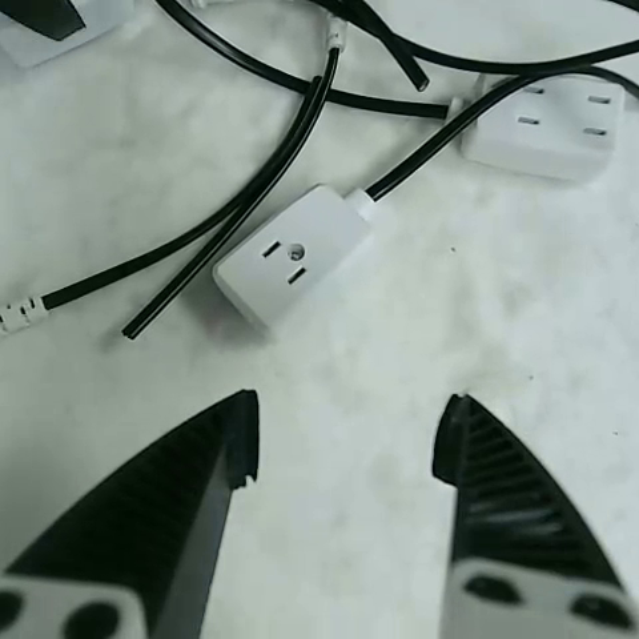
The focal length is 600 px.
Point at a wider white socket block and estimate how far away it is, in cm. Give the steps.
Location: (547, 127)
Opposite edges: (485, 113), (615, 134)
Apparent size = √((615 − 485)² + (134 − 113)²) = 132 px
Actual size ≈ 4.2 cm
Depth = focal length × actual size / apparent size = 600 × 4.2 / 132 = 19.1 cm
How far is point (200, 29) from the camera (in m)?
0.216
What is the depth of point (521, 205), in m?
0.214
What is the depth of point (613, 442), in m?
0.199
